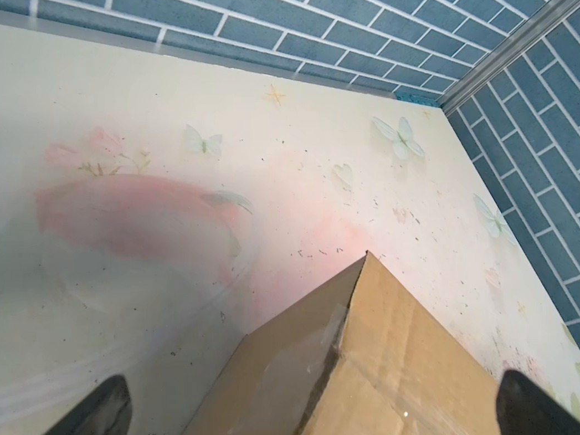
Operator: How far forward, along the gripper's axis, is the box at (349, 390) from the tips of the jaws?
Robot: The box at (349, 390): 3.6 cm.
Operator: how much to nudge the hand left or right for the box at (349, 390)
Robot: My estimate is 1.7 cm right.
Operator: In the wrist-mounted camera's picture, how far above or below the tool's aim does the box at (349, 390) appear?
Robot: A correction of 5.2 cm down.
